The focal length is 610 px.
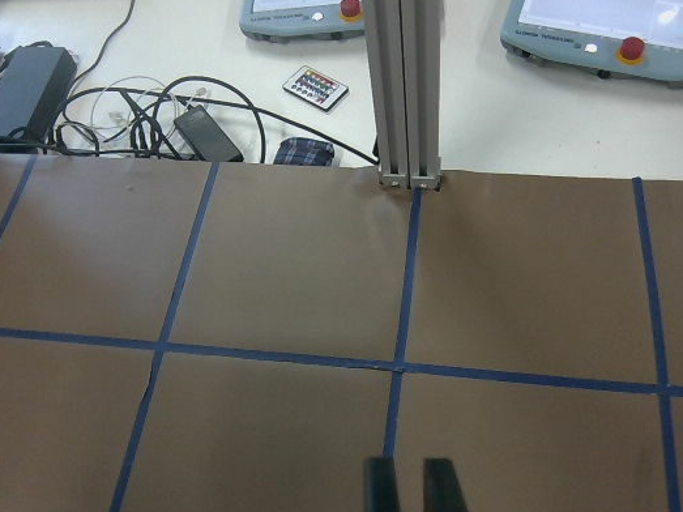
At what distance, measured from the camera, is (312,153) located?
0.791 meters

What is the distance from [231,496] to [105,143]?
0.555 meters

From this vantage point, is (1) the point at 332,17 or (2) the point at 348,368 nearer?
(2) the point at 348,368

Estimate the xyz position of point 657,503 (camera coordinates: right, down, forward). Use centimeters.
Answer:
(26.5, 20.8, 49.3)

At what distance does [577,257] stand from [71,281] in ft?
1.791

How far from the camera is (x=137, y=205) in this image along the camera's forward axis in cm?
72.3

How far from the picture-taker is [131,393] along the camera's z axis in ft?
1.989

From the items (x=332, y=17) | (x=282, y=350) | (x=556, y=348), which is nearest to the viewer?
(x=556, y=348)

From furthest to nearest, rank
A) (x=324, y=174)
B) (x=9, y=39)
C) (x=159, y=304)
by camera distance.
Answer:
(x=9, y=39) > (x=324, y=174) > (x=159, y=304)

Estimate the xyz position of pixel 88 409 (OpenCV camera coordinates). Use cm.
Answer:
(-25.0, 15.2, 60.4)

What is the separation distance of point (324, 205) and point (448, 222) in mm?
140

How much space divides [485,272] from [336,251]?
159mm

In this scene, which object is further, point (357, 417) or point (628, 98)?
point (628, 98)

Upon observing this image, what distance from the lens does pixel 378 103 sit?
578 mm

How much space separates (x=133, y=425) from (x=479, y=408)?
1.087 ft

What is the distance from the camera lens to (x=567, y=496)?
50.5 centimetres

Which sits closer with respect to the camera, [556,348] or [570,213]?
[556,348]

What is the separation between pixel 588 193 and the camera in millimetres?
651

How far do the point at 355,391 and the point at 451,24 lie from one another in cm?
60.9

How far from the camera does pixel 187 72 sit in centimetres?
94.1

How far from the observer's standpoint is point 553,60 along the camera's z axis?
829 millimetres

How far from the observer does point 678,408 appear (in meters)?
0.529

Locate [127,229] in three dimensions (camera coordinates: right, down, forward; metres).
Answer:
(-0.245, -0.030, 0.708)
